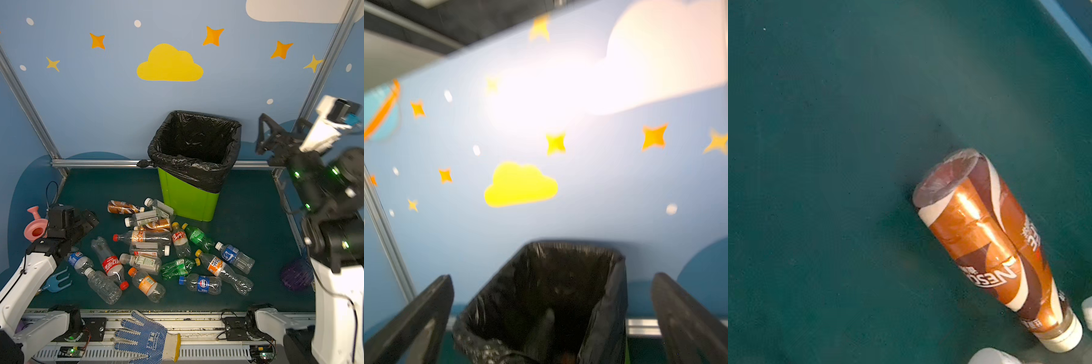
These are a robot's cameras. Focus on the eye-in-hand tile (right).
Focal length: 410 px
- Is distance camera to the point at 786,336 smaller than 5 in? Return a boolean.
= False
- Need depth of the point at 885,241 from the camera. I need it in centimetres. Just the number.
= 28.3
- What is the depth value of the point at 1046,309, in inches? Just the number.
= 11.9
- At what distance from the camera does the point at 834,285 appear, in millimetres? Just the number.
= 254
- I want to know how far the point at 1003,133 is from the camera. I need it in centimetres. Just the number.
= 37.5
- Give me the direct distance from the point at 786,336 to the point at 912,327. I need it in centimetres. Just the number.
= 8.8
